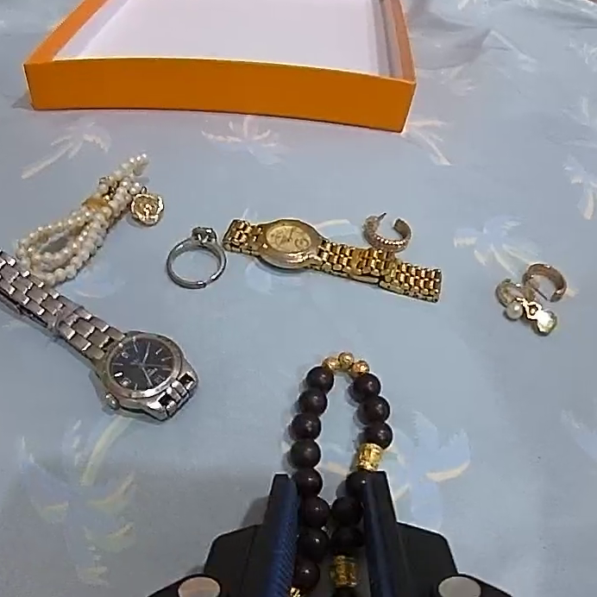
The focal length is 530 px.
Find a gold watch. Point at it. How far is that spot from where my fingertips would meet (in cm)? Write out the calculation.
Where the fingertips would meet: at (326, 489), depth ≈ 13.1 cm
Gold watch: at (292, 244), depth ≈ 18.1 cm
Ahead = object depth - fingertip depth = 18.1 - 13.1 = 5.0 cm
Right of the fingertips ≈ -1.2 cm
Down from the fingertips ≈ -7.2 cm
Total distance = √(ahead² + right² + down²) = √(5.0² + (-1.2)² + (-7.2)²) = 8.8 cm
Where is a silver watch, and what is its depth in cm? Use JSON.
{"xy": [143, 373], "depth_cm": 13.9}
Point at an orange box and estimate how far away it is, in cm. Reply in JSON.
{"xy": [181, 30], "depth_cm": 30.7}
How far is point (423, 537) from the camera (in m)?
0.094
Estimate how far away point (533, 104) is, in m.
0.305
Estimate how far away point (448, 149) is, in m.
0.251
